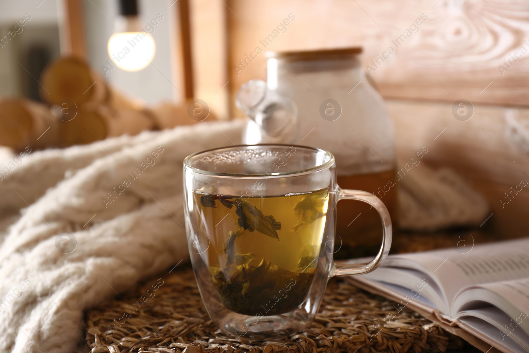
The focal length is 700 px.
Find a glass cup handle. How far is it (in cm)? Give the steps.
Location: (386, 234)
Edges: (360, 273), (371, 193)
Size in pixels = √((371 - 360)² + (273 - 193)²) = 81 px
Physical size ≈ 4.9 cm
Depth = focal length × physical size / size in pixels = 700 × 4.9 / 81 = 42.3 cm
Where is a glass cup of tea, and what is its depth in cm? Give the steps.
Location: (267, 235)
Edges: (261, 144), (272, 338)
Size in pixels = √((272 - 261)² + (338 - 144)²) = 194 px
Physical size ≈ 11.4 cm
Depth = focal length × physical size / size in pixels = 700 × 11.4 / 194 = 41.1 cm
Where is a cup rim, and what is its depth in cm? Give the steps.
Location: (266, 174)
Edges: (183, 163), (334, 159)
Size in pixels = √((334 - 183)² + (163 - 159)²) = 151 px
Physical size ≈ 8.7 cm
Depth = focal length × physical size / size in pixels = 700 × 8.7 / 151 = 40.3 cm
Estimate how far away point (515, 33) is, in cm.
55.1
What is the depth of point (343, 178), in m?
0.517
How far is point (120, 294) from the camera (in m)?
0.490
